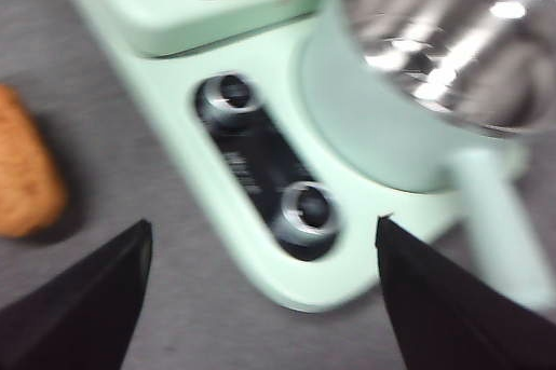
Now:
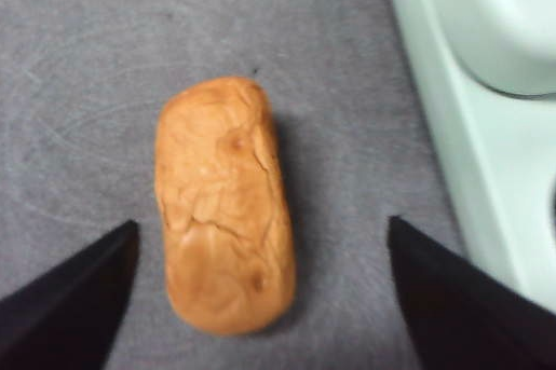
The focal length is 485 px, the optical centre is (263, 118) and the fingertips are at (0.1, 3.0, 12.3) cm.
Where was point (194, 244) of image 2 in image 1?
out of view
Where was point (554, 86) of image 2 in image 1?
[183, 45]
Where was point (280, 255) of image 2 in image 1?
[42, 170]
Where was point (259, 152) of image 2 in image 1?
[14, 117]
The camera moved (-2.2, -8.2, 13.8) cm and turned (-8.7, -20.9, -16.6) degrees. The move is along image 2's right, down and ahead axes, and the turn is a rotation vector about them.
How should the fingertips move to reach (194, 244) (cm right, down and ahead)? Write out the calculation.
In image 1: out of view, so can't triangulate
Depth by eye ≈ 16.0 cm
Right of the camera = (x − centre x) × depth ÷ focal length = (194 − 263) × 16.0 ÷ 485 = -2.3 cm
Down from the camera = (y − centre y) × depth ÷ focal length = (244 − 118) × 16.0 ÷ 485 = 4.2 cm
From the fingertips = (right, down, depth) − fingertips = (-2.3, 4.2, 16.0) − (0.1, 3.0, 12.3) = (-2.4, 1.2, 3.7) cm
Between the fingers? no
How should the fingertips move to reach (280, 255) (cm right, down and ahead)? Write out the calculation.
In image 1: (42, 170)
Lens distortion: small
Corrected for the turn = (42, 170) rotated by (8.7, 20.9, 16.6) degrees = (235, 60)
Disparity in y = 60 − 255 = -195 px
Pixels from centre = 60 − 118 = -58 px
Depth = (focal length × move down − pixels from centre × move ahead) ÷ disparity = (485 × (-8.2) − (-58) × 13.8) ÷ (-195) = (-3977 − (-800.4)) ÷ (-195) = -3176.6 ÷ (-195) = 16.3 cm
Right of the camera = (x − centre x) × depth ÷ focal length = (280 − 263) × 16.3 ÷ 485 = 0.6 cm
Down from the camera = (y − centre y) × depth ÷ focal length = (255 − 118) × 16.3 ÷ 485 = 4.6 cm
From the fingertips = (right, down, depth) − fingertips = (0.6, 4.6, 16.3) − (0.1, 3.0, 12.3) = (0.5, 1.6, 4.0) cm
Between the fingers? no
